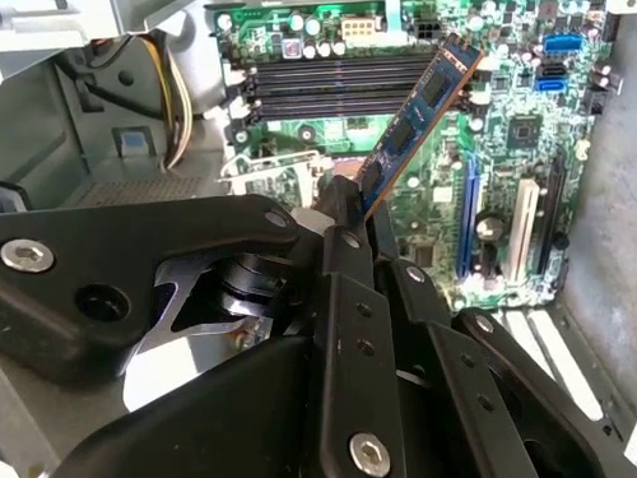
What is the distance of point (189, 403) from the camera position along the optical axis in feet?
0.222

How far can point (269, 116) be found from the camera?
1.064 feet

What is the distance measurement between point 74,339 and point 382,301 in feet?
0.179

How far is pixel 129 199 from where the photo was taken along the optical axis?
0.991 feet

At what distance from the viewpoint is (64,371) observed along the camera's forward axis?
0.223ft

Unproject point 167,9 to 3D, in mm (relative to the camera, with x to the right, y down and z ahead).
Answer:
(-60, -92, 200)

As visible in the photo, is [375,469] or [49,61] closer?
[375,469]

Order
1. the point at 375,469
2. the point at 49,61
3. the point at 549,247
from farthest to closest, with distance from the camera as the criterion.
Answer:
the point at 549,247 → the point at 49,61 → the point at 375,469

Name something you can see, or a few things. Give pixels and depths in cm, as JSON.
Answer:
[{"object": "ram", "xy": [417, 125], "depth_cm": 13.2}, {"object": "green motherboard", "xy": [500, 165], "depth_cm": 34.8}]

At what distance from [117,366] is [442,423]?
0.050 metres

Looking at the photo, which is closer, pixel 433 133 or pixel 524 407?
pixel 524 407

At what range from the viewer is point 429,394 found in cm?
8.7

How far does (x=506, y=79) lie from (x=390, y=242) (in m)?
0.234

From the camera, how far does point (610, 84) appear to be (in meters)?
0.309

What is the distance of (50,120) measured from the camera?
315mm

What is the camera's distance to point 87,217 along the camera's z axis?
0.280 ft

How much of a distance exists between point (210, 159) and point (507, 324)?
26.6cm

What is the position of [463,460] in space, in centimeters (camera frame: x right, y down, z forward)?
(2.1, 3.2, 7.2)
